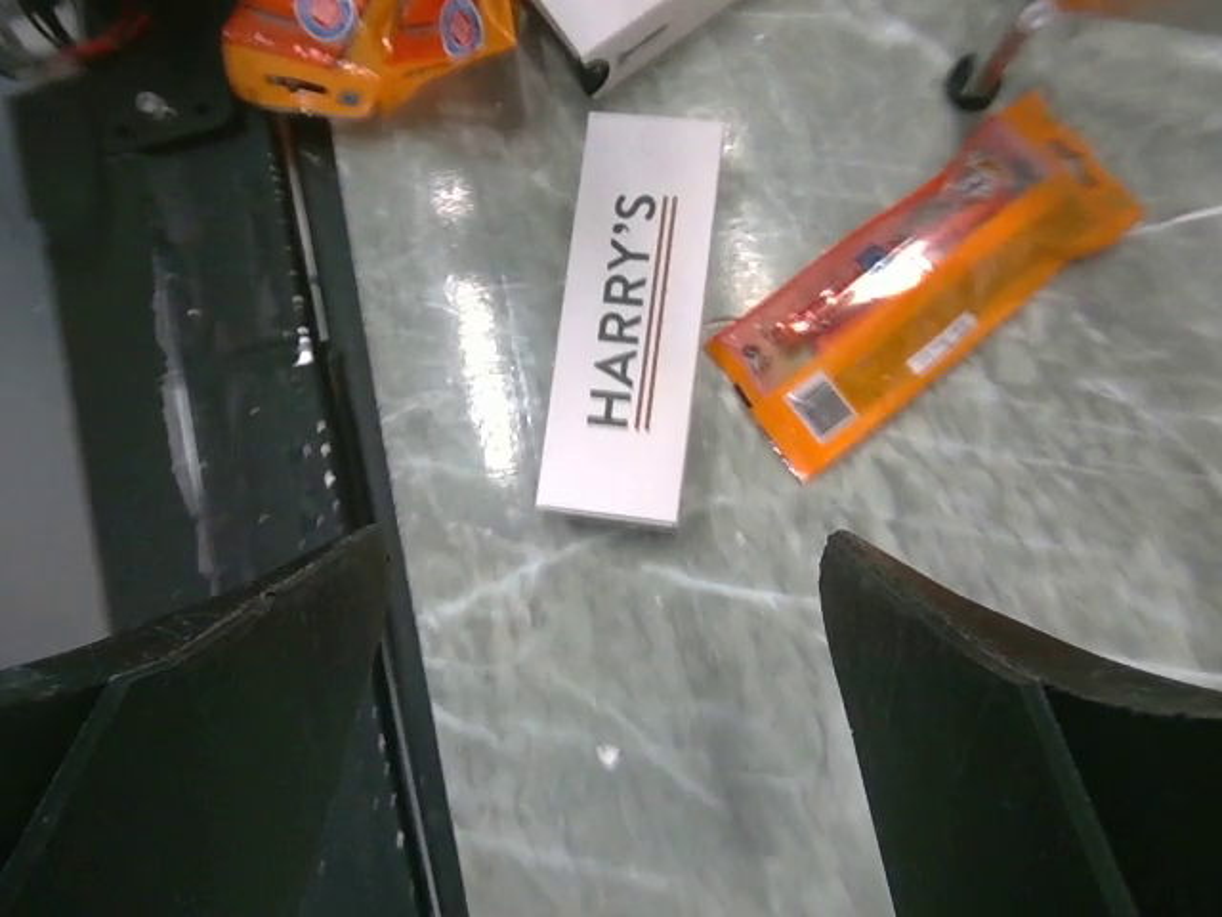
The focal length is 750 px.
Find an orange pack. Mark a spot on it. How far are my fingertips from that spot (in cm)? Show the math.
Where the fingertips would meet: at (598, 548), depth ≈ 14.9 cm
Orange pack: at (898, 304), depth ≈ 30.3 cm
Forward = object depth - fingertip depth = 30.3 - 14.9 = 15.4 cm
Right of the fingertips ≈ 11.6 cm
Down from the fingertips ≈ -7.9 cm
Total distance = √(forward² + right² + down²) = √(15.4² + 11.6² + (-7.9)²) = 20.8 cm
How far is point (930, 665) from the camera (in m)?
0.10
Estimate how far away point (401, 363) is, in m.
0.34
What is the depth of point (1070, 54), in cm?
32.6
